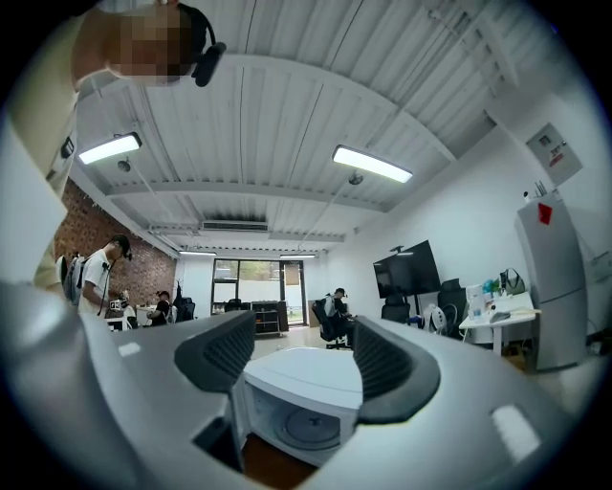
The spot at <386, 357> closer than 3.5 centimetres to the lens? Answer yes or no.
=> No
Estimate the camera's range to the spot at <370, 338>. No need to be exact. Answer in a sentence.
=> The distance between the lens and the spot at <370, 338> is 6 centimetres.
